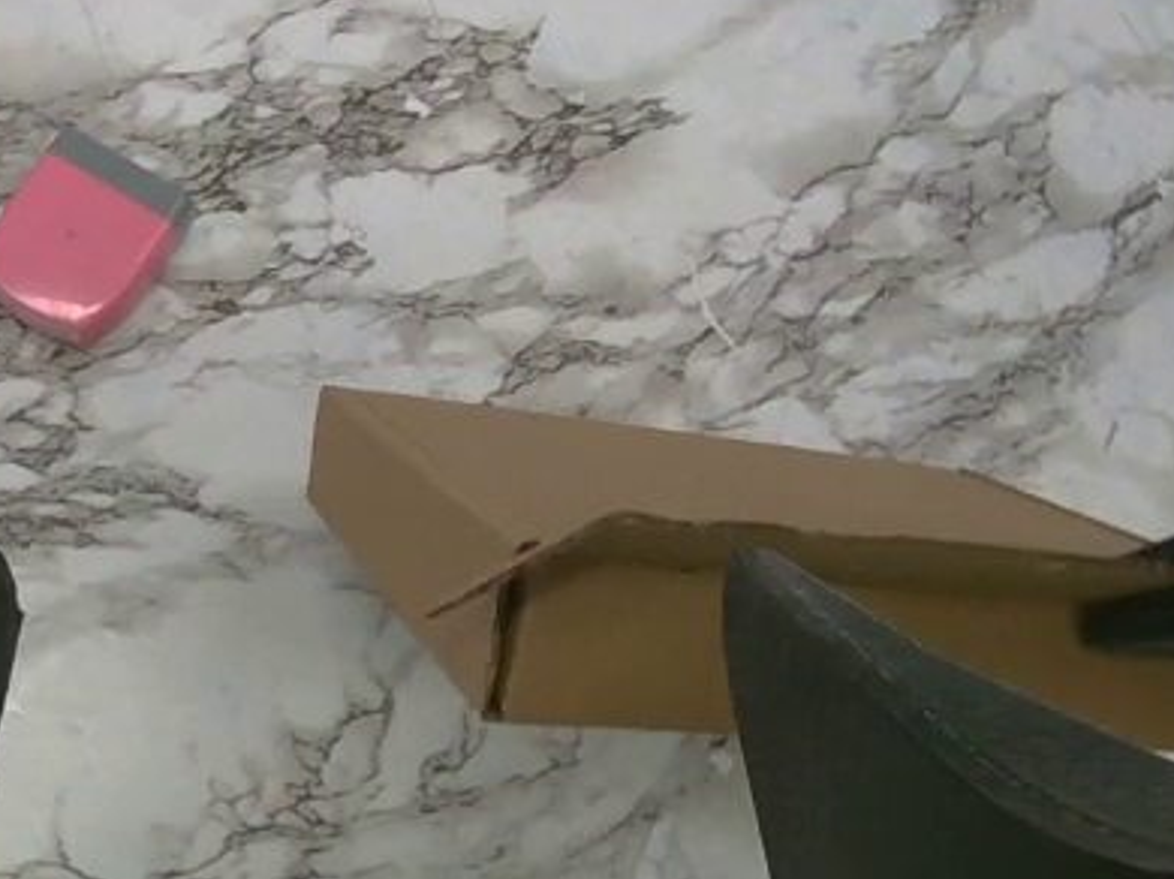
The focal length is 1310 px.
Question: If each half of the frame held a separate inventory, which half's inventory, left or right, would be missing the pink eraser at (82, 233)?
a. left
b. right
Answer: b.

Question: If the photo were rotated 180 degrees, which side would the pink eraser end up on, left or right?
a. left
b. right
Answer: b.

